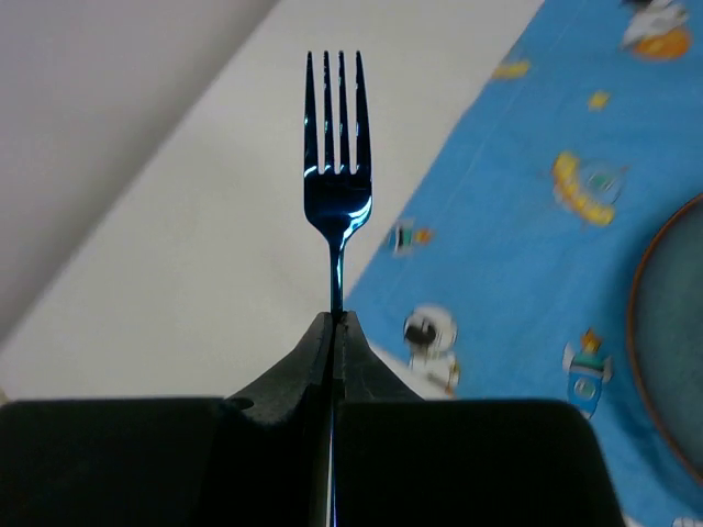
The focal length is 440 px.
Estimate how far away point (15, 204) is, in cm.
38.4
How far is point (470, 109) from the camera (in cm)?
34.4
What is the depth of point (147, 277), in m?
0.393
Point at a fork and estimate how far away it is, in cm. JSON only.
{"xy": [337, 194], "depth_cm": 14.4}
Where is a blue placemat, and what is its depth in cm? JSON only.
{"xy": [497, 286], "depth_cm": 29.5}
